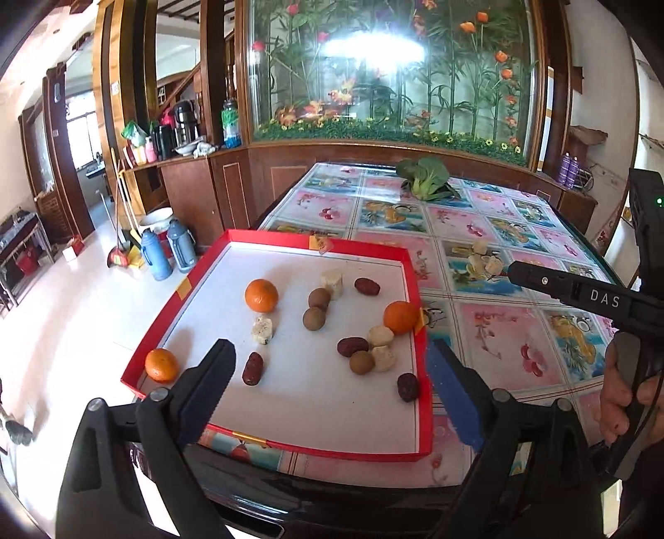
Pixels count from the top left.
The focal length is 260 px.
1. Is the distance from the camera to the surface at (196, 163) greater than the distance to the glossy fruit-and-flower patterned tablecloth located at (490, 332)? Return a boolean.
true
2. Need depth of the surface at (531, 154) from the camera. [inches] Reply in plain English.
Estimated at 42.1 inches.
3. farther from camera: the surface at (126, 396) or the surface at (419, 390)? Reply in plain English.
The surface at (126, 396), it's more distant.
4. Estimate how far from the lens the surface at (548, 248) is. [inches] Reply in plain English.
Its depth is about 15.5 inches.
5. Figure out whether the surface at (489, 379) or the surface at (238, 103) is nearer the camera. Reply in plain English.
The surface at (489, 379) is closer to the camera.
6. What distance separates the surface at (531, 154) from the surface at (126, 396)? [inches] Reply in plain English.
~100.5 inches
